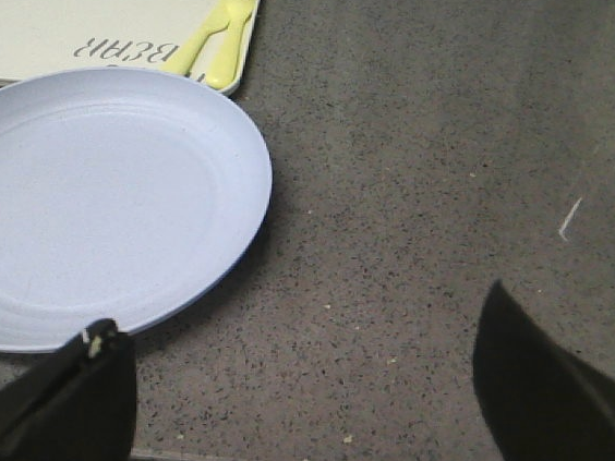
(1) Can you tell how far the spot at (x=179, y=73) is from the camera?
Solution: approx. 16.8 in
(2) Depth reading at the spot at (x=101, y=156)?
Solution: approx. 14.6 in
(3) From the camera, how far is the spot at (x=230, y=108)?
Solution: approx. 14.6 in
